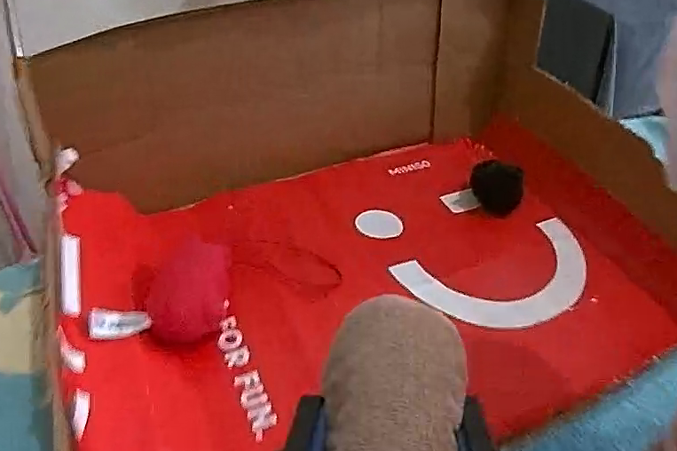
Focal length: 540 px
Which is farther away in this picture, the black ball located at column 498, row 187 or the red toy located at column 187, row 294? The black ball is further.
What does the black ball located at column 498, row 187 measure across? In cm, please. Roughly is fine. That'd be about 4 centimeters.
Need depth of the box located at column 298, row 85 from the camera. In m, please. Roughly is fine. The camera is 0.35 meters from the box located at column 298, row 85.
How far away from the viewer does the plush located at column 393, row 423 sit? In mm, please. Approximately 102 millimeters.
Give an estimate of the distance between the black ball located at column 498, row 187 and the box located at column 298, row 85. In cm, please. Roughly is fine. I get 16 centimeters.
